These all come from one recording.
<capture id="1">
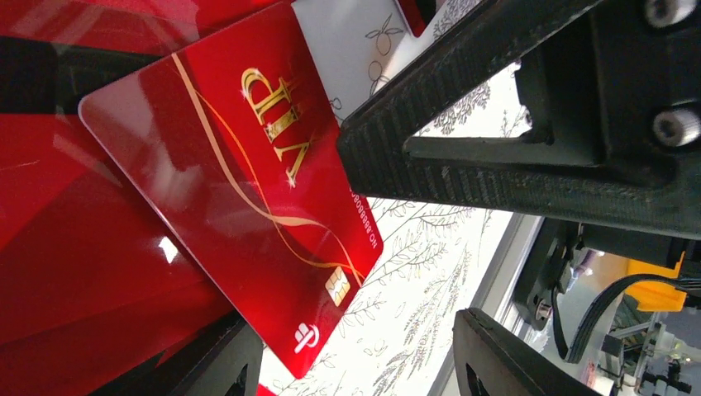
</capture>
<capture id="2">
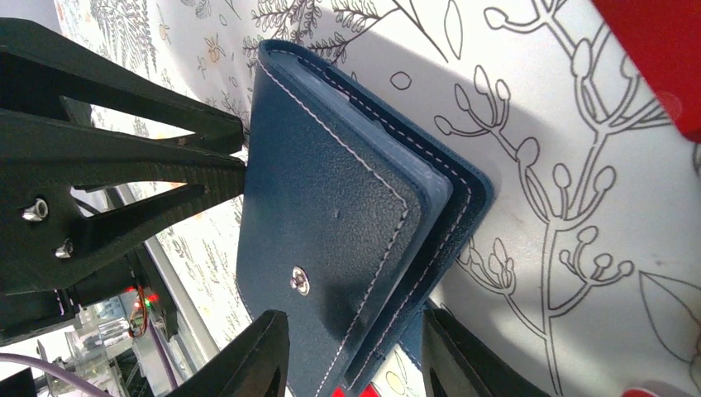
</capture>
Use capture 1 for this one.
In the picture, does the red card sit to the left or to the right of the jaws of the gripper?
left
